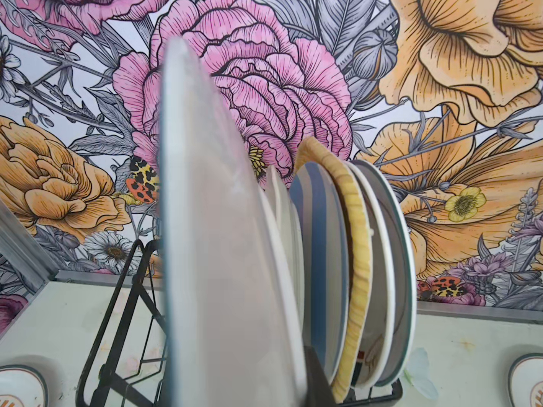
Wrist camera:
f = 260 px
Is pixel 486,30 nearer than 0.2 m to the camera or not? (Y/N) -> N
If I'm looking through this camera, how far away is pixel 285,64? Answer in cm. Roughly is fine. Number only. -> 32
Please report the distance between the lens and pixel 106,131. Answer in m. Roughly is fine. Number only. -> 0.41
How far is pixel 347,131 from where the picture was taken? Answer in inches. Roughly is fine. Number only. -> 14
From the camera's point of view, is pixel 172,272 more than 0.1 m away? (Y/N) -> N
